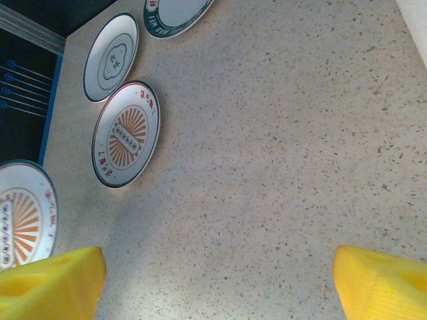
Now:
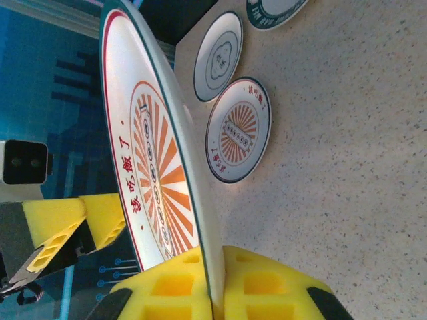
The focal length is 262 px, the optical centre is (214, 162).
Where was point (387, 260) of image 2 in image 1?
[251, 252]
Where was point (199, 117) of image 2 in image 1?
[88, 118]
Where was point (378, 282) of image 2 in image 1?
[243, 272]
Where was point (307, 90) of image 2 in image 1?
[194, 100]
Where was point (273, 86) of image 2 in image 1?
[165, 93]
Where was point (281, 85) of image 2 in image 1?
[172, 92]
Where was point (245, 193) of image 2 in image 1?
[131, 198]
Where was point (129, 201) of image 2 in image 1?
out of view
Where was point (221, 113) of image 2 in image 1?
[111, 115]
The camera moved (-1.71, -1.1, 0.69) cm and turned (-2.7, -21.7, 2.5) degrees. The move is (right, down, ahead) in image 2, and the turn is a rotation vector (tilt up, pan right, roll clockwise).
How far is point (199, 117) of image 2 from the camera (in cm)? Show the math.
Same point in image 1: (88, 118)
Lens distortion: small
Corrected for the turn = (88, 118) rotated by (2.7, 21.7, -2.5) degrees = (193, 113)
Disparity in x = 193 - 199 = -6 px, too small to triangulate
Depth ≈ 59.0 cm
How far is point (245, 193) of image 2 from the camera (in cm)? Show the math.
Same point in image 1: (131, 198)
Lens distortion: small
Corrected for the turn = (131, 198) rotated by (2.7, 21.7, -2.5) degrees = (234, 185)
Disparity in x = 234 - 245 = -11 px
Pixels from centre = 234 - 214 = 20 px
Depth = (focal length · move right - pixels from centre · move ahead) / disparity = (262 · (-1.71) - 20 · 0.69) / (-11) = (-448.02 - 13.8) / (-11) = -461.82 / (-11) = 42.0 cm
